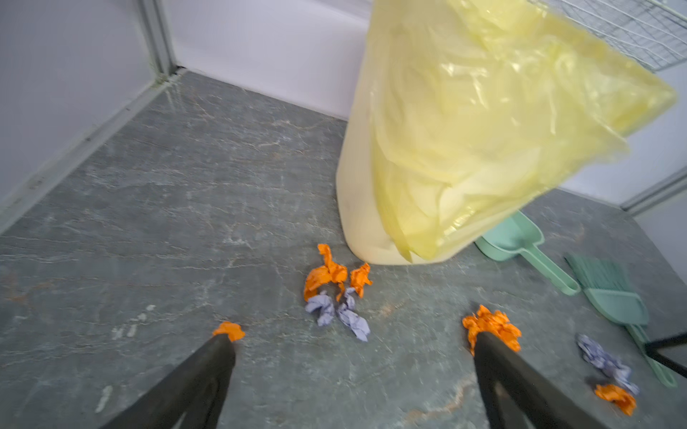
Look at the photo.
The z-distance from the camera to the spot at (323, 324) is 265 mm.
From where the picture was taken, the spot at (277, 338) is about 256 mm away.
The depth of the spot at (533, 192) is 190 mm.
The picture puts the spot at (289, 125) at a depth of 465 mm.
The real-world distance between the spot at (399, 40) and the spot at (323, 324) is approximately 257 mm.
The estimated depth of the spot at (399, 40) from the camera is 174 mm.
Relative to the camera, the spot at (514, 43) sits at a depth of 118 mm.
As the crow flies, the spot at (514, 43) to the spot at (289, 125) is 404 mm.
